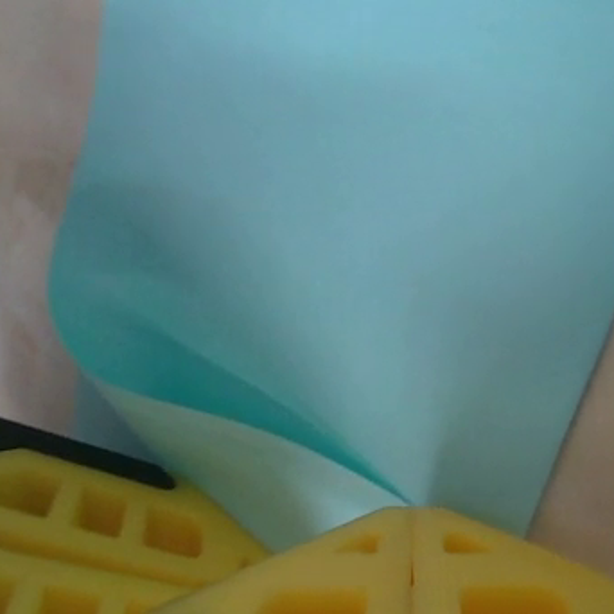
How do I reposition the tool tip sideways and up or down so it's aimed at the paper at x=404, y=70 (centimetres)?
0.1 centimetres to the left, 5.7 centimetres up
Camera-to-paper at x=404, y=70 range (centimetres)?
8.7 centimetres
